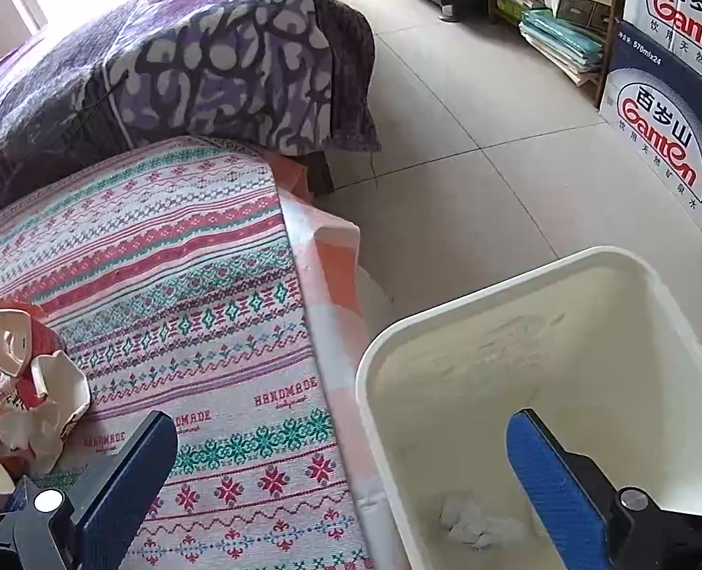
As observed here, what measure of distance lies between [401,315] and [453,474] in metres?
0.227

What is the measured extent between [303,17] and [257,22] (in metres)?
0.057

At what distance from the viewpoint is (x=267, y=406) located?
226 mm

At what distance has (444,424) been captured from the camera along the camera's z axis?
393 millimetres

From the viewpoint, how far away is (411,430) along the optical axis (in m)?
0.389

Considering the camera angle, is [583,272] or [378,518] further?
[583,272]

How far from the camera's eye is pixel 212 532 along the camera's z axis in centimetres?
19.0

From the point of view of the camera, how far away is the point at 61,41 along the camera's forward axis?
60.3 cm

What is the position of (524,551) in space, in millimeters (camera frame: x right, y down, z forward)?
(170, 255, 305)

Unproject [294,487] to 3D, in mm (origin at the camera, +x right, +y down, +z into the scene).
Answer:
(-30, 109, 199)

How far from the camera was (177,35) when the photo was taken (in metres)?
0.394

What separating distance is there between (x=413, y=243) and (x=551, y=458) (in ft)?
1.724

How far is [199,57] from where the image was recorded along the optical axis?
405 millimetres

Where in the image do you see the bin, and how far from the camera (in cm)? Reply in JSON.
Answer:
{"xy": [555, 347], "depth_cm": 33.6}

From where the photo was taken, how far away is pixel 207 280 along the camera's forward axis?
0.277 metres

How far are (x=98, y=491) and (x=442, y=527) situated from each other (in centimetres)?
36.9

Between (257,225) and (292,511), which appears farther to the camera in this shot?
(257,225)

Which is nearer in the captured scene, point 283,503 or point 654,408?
point 283,503
